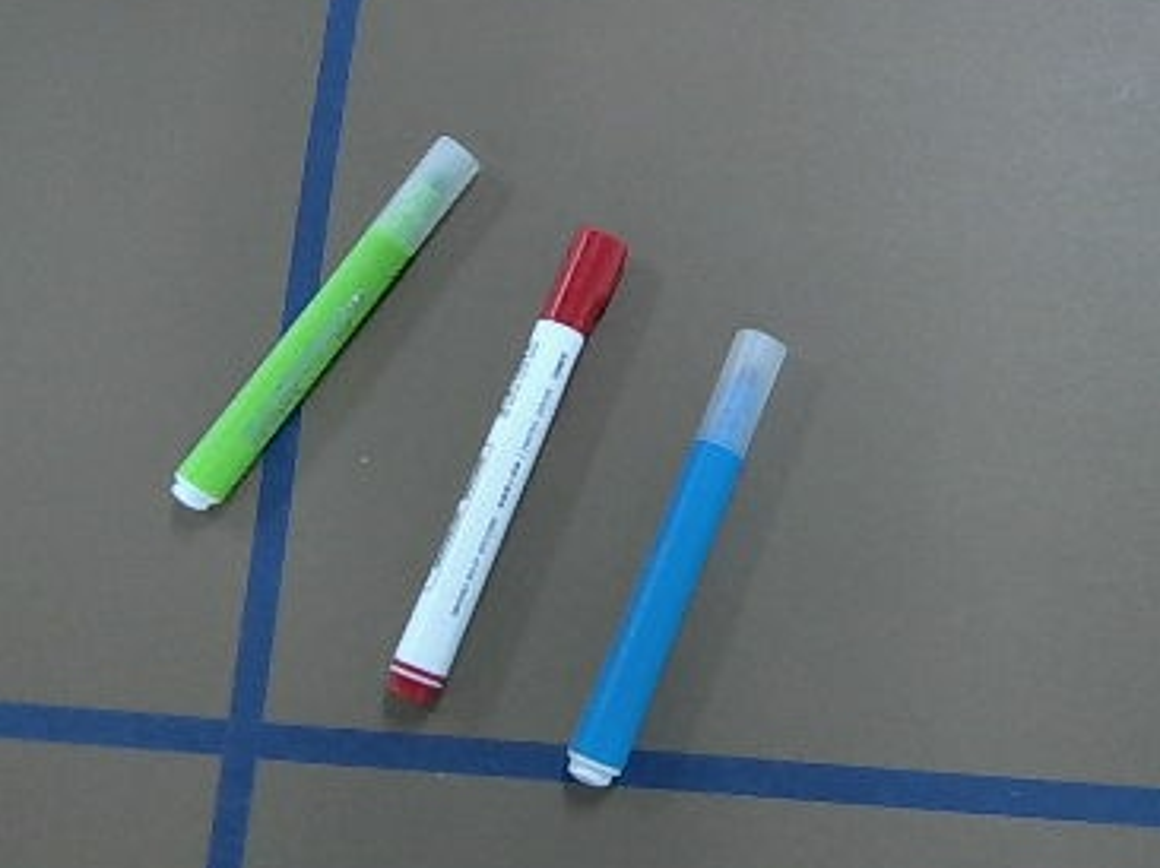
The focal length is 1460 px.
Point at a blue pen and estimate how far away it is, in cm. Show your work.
Position in the image: (654, 619)
Endpoints: (587, 780), (766, 337)
Size in the image = sqrt((766 - 587)^2 + (780 - 337)^2) = 478 px
Real size: about 13.2 cm
Distance = focal length * real size / size in the image = 1460 * 13.2 / 478 = 40.3 cm
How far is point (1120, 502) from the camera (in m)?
0.410
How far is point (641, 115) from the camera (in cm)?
45.6
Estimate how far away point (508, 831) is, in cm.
40.1
